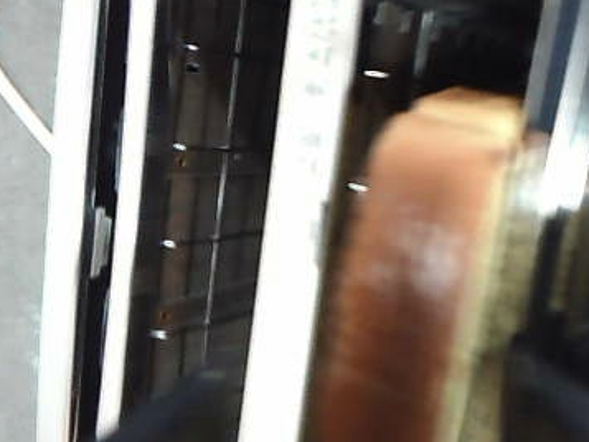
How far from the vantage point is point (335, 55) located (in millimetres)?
152

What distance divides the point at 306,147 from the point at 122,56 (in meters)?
0.057

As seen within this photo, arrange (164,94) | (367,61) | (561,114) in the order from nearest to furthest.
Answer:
(561,114) → (367,61) → (164,94)

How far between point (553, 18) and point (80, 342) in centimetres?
14.2

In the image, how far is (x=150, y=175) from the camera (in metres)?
0.190

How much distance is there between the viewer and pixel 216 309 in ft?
0.721

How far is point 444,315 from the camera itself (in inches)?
5.26

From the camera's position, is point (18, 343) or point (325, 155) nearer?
point (325, 155)

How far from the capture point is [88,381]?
8.01 inches

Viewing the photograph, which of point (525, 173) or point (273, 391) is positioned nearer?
point (525, 173)

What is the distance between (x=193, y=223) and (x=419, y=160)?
8.6 cm

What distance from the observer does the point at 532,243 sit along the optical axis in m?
0.133

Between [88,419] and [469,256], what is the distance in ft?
0.400

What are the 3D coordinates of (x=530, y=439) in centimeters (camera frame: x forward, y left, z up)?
(11.2, -3.6, -3.3)

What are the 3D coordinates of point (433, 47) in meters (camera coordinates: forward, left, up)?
(0.155, -0.029, 0.037)

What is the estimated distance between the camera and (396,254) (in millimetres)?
138

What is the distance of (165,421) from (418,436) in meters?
0.054

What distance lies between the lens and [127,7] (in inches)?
7.18

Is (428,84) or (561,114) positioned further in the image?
(428,84)

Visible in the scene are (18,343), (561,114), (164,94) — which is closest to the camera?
(561,114)

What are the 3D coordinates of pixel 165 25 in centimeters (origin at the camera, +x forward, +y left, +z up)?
(18.2, 3.0, 4.6)

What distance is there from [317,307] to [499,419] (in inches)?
1.79

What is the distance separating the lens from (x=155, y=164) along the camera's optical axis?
190 millimetres
